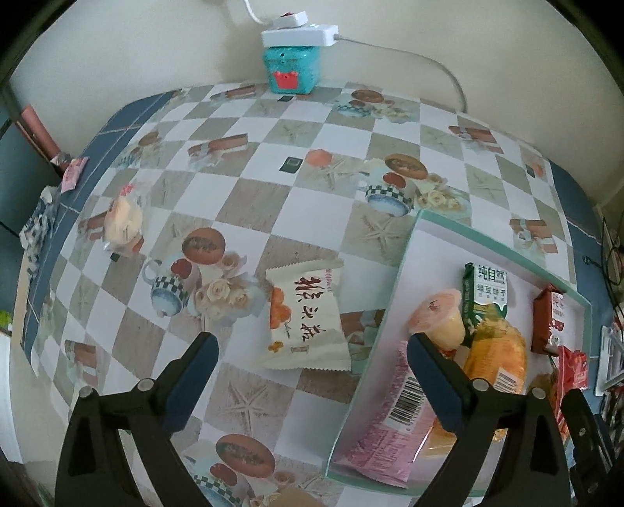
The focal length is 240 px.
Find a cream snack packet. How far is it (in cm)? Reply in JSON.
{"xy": [306, 316], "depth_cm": 17.3}
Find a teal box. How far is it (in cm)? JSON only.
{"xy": [291, 68], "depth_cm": 26.9}
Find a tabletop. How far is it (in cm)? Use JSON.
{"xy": [249, 203], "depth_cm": 23.7}
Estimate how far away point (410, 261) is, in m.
0.20
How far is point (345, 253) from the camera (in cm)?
21.1
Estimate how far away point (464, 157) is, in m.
0.25
